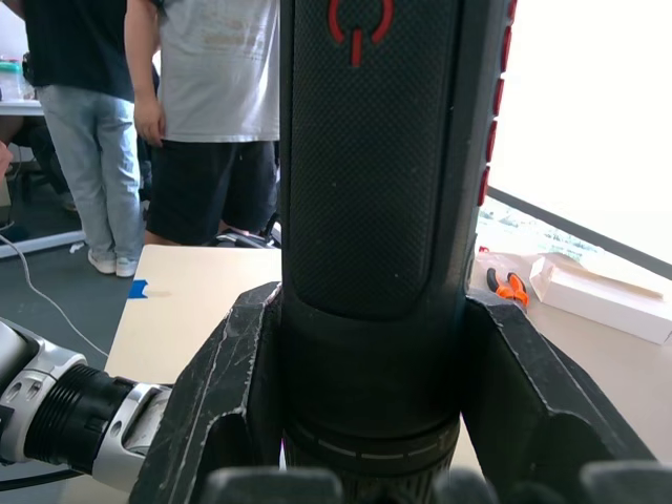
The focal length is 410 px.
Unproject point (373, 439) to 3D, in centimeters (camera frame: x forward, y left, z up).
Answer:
(7.5, -0.7, -3.4)

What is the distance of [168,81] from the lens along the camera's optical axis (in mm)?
1111

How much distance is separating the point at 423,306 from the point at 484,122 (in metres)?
0.03

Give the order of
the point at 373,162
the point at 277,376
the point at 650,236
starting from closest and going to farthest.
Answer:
the point at 373,162
the point at 277,376
the point at 650,236

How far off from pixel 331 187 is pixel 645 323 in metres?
0.69

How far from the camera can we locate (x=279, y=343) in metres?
0.08

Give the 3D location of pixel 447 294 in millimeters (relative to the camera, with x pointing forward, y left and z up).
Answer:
(68, -18, -7)

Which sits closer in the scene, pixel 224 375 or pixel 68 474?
pixel 224 375

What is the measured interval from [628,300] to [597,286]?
1.67 inches

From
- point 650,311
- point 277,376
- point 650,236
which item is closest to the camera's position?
point 277,376

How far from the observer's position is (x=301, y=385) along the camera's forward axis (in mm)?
76

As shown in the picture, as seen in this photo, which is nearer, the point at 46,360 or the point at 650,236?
the point at 46,360

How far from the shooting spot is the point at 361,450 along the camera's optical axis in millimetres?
76

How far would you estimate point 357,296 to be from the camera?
0.07 meters

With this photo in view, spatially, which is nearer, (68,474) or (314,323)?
(314,323)

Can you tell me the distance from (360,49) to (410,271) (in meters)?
0.03

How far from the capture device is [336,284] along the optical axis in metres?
0.07

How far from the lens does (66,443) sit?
0.781 feet

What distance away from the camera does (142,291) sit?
49.9 cm

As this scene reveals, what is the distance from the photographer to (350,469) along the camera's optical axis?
78 mm

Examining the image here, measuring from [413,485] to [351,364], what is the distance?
30 mm

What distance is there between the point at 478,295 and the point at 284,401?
0.04 meters

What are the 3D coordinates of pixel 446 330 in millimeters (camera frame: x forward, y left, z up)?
(71, -19, -14)
